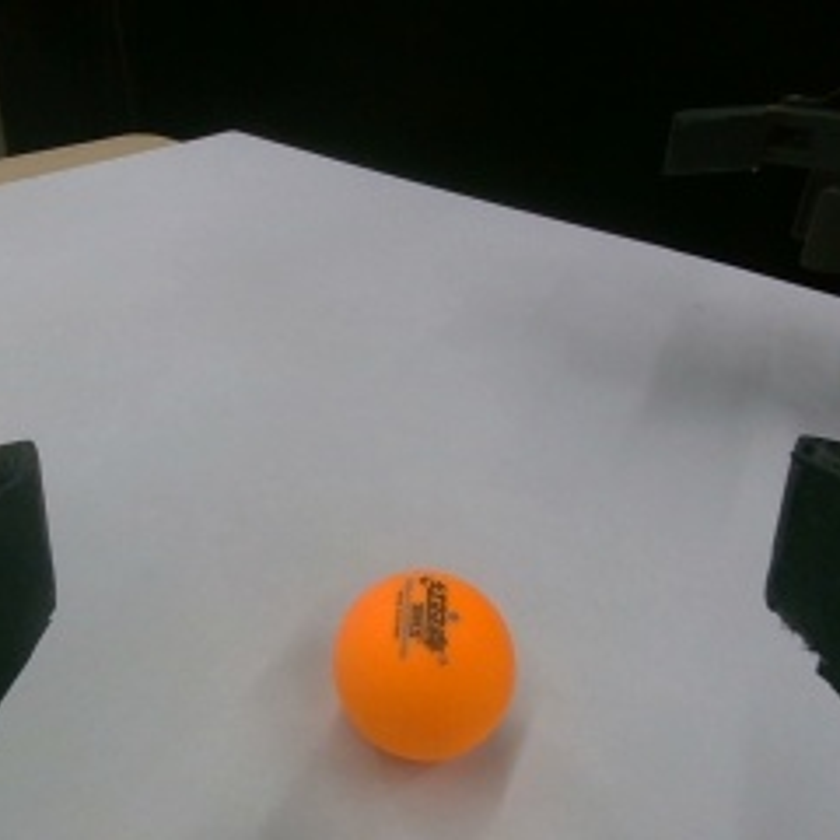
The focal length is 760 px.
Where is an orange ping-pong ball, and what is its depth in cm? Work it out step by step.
Pixel: (421, 652)
Edges: (425, 572), (425, 761)
Apparent size = 761 − 572 = 189 px
Real size ≈ 3.8 cm
Depth = focal length × real size / apparent size = 760 × 3.8 / 189 = 15.3 cm
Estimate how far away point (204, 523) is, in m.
0.230
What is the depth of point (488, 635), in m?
0.159
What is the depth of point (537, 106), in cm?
87.9
